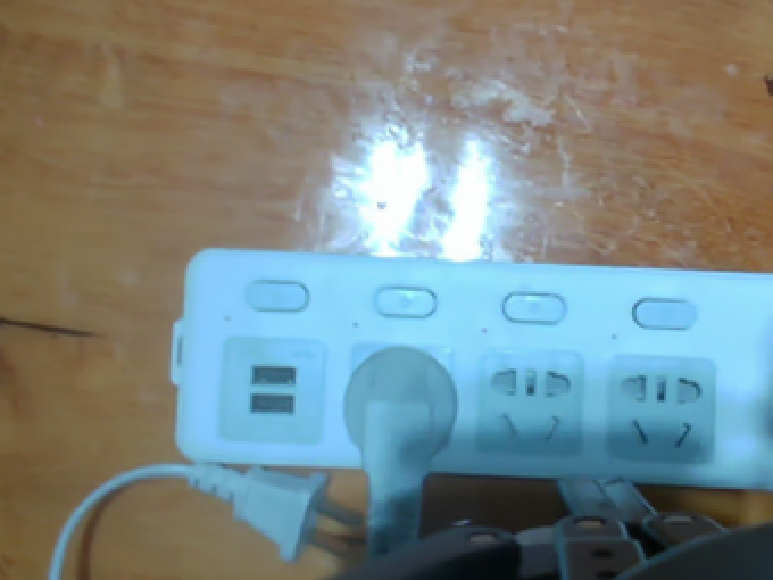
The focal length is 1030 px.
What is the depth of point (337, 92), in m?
0.37
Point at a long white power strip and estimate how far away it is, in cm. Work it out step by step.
Position in the image: (651, 376)
Opposite edges: (502, 474), (511, 265)
Span in the image = √((511 - 502)² + (474 - 265)²) = 209 px
True span ≈ 6.8 cm
Depth = focal length × true span / span in the image = 1030 × 6.8 / 209 = 33.5 cm
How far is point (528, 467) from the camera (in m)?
0.33
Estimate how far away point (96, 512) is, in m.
0.36
